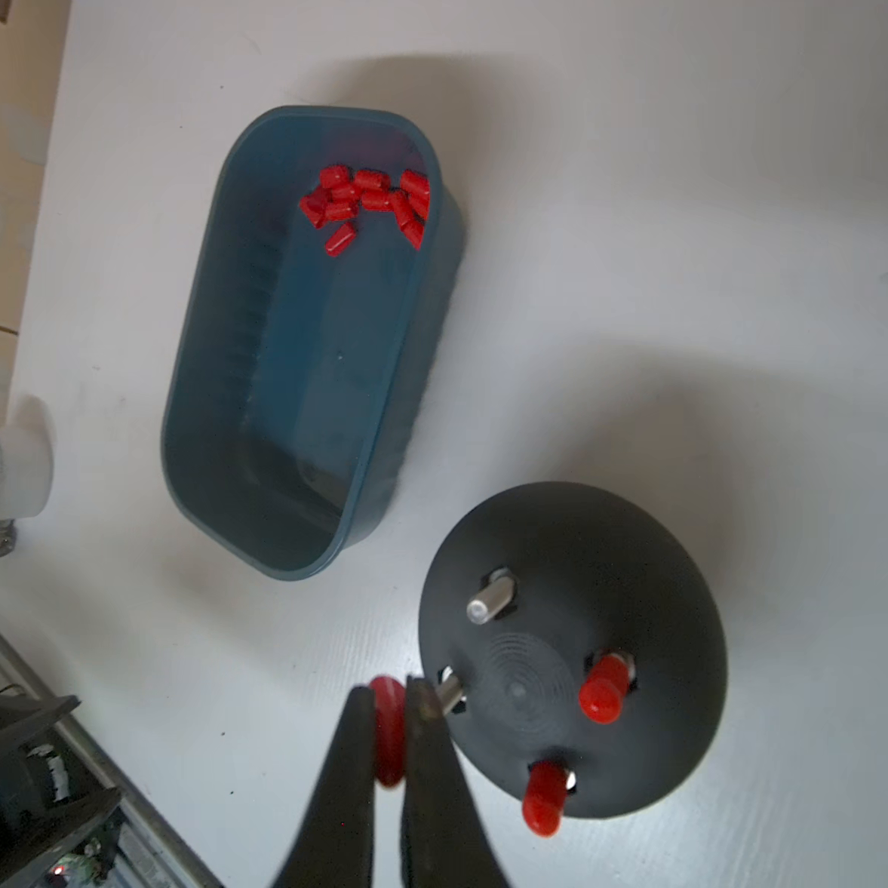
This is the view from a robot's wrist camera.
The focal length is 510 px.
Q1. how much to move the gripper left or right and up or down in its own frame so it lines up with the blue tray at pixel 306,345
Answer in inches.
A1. To line the gripper up with the blue tray at pixel 306,345 in its own frame, it should move 2.3 in left and 1.1 in down.

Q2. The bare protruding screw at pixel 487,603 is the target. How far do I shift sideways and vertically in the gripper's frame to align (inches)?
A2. Move the gripper 1.4 in right and 1.5 in down.

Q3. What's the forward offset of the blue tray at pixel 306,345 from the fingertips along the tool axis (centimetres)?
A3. 29.2 cm from the fingertips.

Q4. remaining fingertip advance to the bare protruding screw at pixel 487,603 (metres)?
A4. 0.066 m from the fingertips.

